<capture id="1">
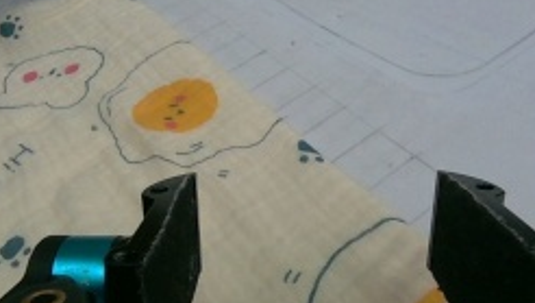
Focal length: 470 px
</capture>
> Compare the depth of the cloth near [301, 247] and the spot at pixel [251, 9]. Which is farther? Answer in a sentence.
The spot at pixel [251, 9] is further.
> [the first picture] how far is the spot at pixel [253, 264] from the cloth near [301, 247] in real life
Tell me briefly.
1.7 cm or so.
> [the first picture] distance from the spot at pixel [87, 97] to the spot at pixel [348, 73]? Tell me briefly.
Around 12.3 cm, point to point.
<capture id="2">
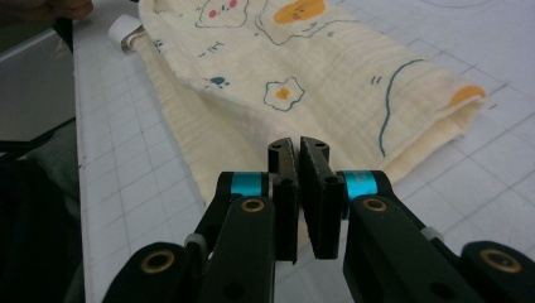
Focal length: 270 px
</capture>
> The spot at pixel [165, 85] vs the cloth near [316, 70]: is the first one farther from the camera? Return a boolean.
True
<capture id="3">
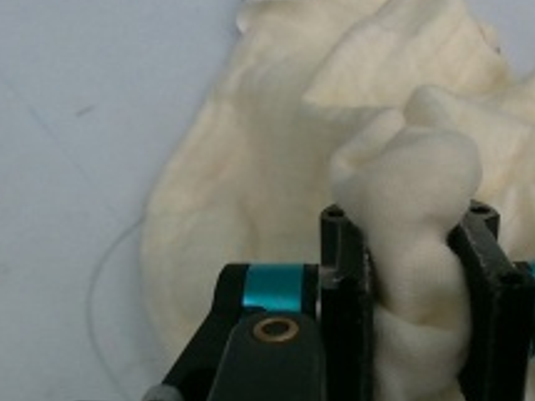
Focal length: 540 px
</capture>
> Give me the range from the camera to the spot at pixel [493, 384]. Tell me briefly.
Roughly 7.3 cm from the viewpoint.
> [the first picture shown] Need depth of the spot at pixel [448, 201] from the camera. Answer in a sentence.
That's 9.7 cm.
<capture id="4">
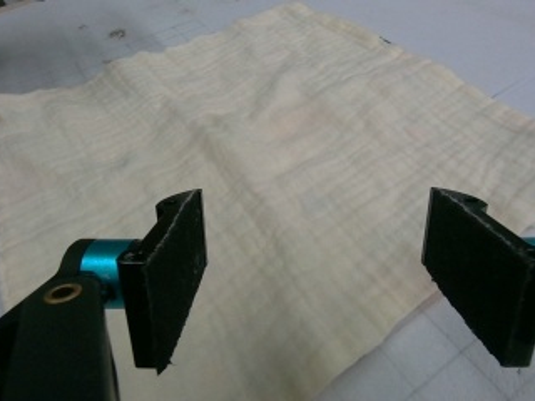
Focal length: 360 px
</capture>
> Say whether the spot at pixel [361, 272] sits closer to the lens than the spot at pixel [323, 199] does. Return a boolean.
True
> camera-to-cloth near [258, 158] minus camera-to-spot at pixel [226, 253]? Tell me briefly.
By about 4.1 cm.
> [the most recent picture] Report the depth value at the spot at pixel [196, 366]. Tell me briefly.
Around 13.8 cm.
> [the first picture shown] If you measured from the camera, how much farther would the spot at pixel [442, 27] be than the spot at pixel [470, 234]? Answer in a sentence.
The spot at pixel [442, 27] is 14.0 cm farther back.
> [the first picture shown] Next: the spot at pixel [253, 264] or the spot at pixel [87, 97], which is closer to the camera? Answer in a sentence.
The spot at pixel [253, 264] is in front.
